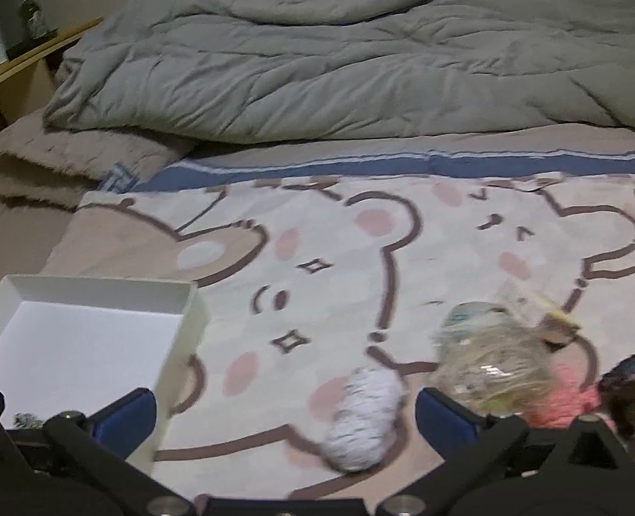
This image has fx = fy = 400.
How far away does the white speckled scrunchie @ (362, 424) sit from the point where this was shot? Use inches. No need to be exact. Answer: 10 in
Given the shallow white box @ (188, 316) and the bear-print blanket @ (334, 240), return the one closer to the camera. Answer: the shallow white box
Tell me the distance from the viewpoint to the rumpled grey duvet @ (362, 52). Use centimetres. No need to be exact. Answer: 71 cm
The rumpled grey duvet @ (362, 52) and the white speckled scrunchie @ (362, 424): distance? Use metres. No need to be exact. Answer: 0.69 m
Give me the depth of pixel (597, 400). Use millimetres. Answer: 252 mm
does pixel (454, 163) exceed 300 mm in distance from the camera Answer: yes
